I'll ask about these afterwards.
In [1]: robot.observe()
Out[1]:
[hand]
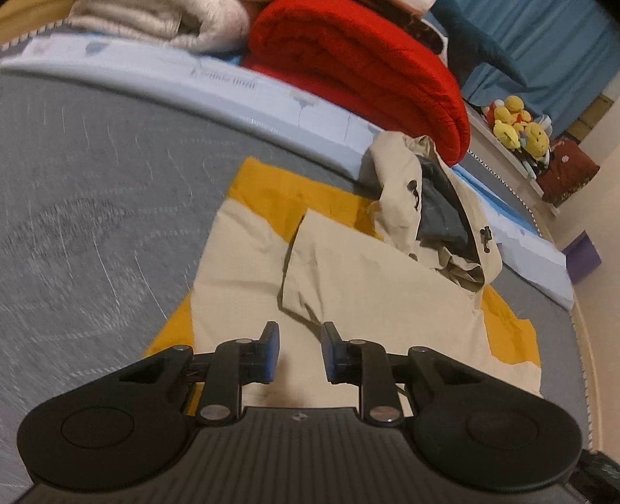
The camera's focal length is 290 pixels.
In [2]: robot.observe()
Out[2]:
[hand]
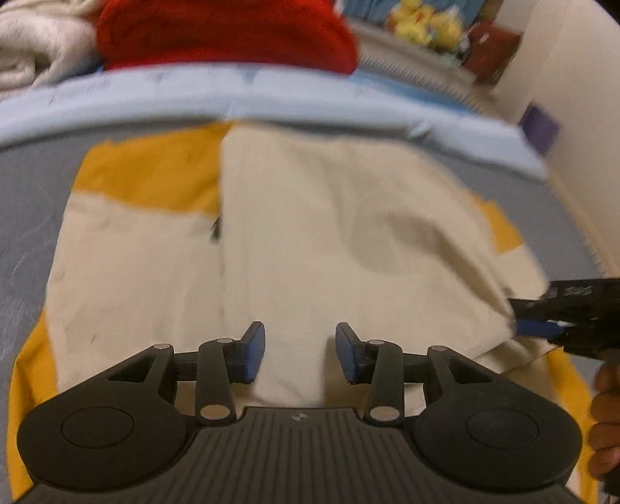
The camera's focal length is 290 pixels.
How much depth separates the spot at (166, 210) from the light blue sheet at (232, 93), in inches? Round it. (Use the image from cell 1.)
roughly 6 inches
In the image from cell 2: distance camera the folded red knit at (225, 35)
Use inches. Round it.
roughly 16 inches
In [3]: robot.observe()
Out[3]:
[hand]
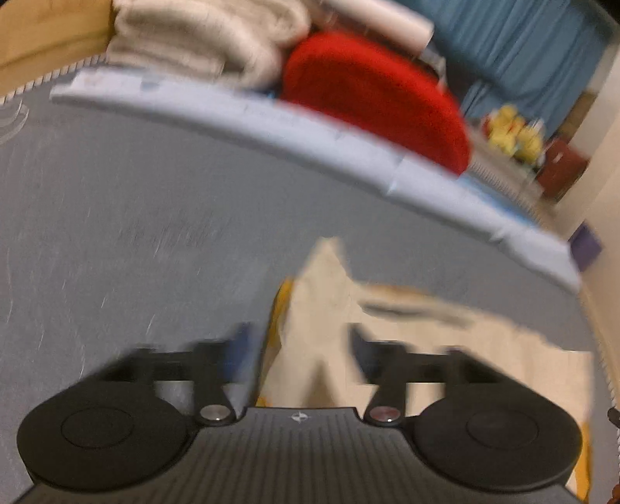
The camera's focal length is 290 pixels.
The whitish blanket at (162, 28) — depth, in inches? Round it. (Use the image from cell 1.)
roughly 16 inches
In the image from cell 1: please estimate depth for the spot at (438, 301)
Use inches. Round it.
roughly 13 inches
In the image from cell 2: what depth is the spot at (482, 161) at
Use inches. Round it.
roughly 22 inches
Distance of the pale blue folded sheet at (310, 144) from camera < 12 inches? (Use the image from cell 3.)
no
